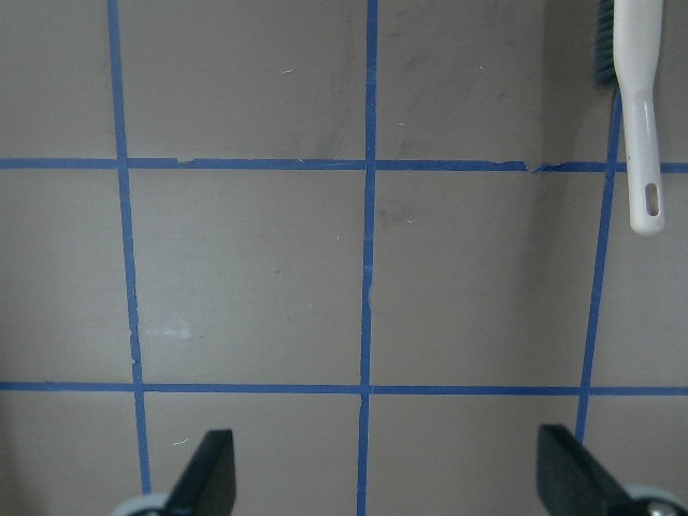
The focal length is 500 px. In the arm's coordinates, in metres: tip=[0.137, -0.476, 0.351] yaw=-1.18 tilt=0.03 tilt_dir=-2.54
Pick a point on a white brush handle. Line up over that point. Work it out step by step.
White brush handle: at (636, 16)
Where the gripper would land: (358, 269)
Error right in the picture ≈ 0.236 m
Error up in the picture ≈ 0.218 m
Picture right, in the arm's axes = (cos(yaw), sin(yaw)) = (cos(-1.18), sin(-1.18)) = (0.381, -0.925)
Picture up, in the arm's axes = (-sin(yaw), cos(yaw)) = (0.925, 0.381)
Move = error right × picture right + error up × picture up = 0.236 × (0.381, -0.925) + 0.218 × (0.925, 0.381) = (0.292, -0.135) m
Target = tip + move = (0.137, -0.476) + (0.292, -0.135) = (0.429, -0.611) m
Distance to move = √(0.292² + (-0.135)²) = 0.322 m
Lined up before the move (within 0.02 m)? 0.322 ≥ 0.02, so no
